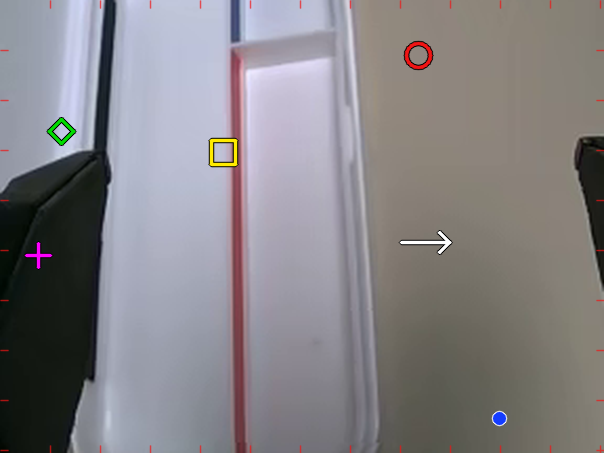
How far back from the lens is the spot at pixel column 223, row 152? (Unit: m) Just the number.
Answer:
0.269
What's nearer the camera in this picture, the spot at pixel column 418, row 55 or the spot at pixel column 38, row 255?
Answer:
spot at pixel column 38, row 255
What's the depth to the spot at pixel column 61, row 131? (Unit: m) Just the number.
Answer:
0.269
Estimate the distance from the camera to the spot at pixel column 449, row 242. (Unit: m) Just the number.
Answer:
0.248
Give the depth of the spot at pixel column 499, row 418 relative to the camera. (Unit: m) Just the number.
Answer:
0.230
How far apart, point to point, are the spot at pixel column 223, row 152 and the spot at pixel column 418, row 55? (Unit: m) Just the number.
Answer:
0.071
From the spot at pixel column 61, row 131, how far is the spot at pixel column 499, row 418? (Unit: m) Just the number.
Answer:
0.161
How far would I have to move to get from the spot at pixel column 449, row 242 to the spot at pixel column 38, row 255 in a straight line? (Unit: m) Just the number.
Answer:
0.167
